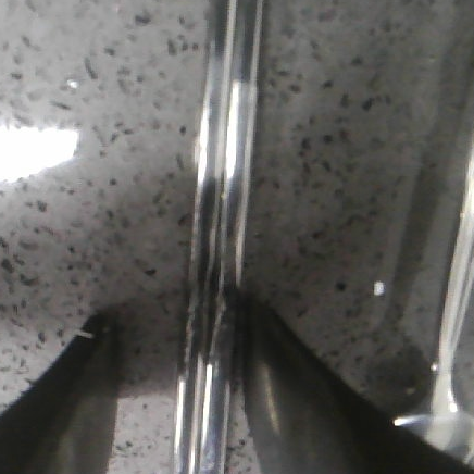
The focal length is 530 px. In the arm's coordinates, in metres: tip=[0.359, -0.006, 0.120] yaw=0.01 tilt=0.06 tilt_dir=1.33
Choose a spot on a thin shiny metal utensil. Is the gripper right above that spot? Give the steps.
Thin shiny metal utensil: at (439, 421)
Where the gripper would land: (186, 334)
Offset right in the picture ≈ 0.061 m
Offset up in the picture ≈ -0.025 m
Picture right, in the arm's axes = (cos(yaw), sin(yaw)) = (cos(0.01), sin(0.01)) = (1.000, 0.010)
Picture up, in the arm's axes = (-sin(yaw), cos(yaw)) = (-0.010, 1.000)
Move = offset right × picture right + offset up × picture up = 0.061 × (1.000, 0.010) + (-0.025) × (-0.010, 1.000) = (0.061, -0.024) m
Target = tip + move = (0.359, -0.006) + (0.061, -0.024) = (0.420, -0.030) m
Length of the move = √(0.061² + (-0.024)²) = 0.066 m
Lined up (within 0.02 m)? 0.066 ≥ 0.02, so no
